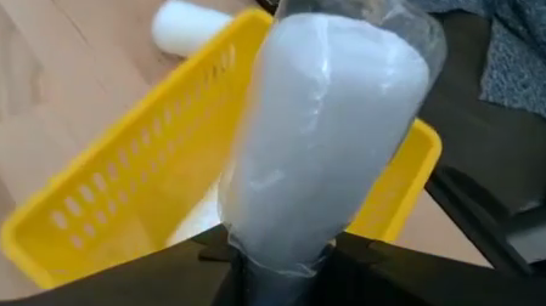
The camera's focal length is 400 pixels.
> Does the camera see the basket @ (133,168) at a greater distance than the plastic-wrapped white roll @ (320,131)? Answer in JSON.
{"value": true}
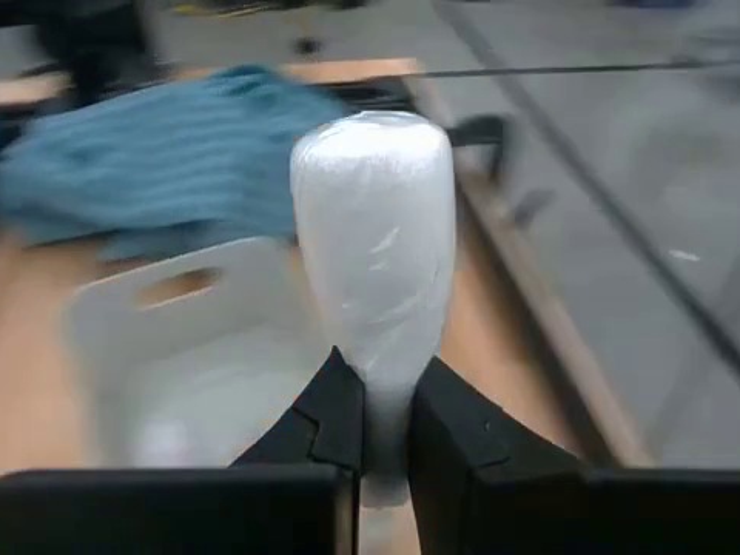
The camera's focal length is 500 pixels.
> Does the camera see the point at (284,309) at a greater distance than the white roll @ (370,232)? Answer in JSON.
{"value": true}
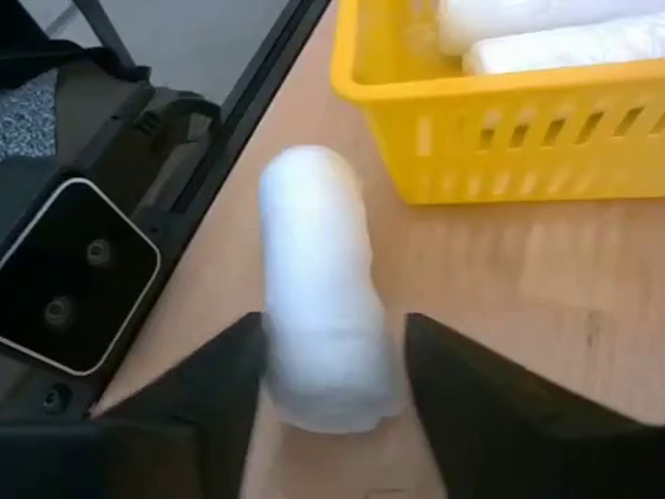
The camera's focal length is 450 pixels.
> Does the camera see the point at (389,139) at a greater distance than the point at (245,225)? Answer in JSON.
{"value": false}
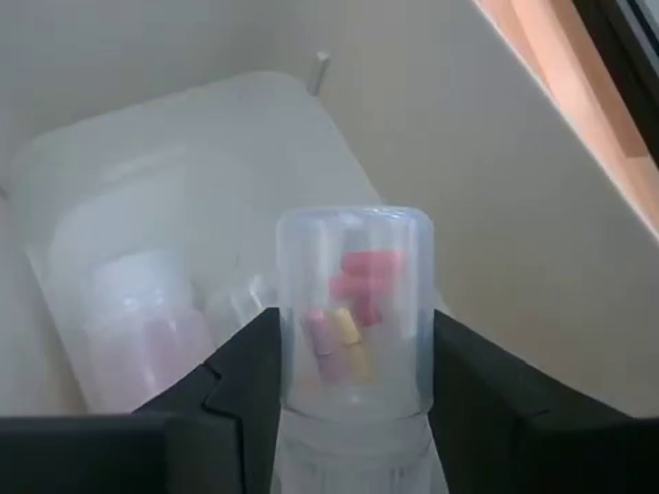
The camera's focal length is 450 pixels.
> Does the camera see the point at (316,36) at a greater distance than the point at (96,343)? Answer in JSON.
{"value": true}
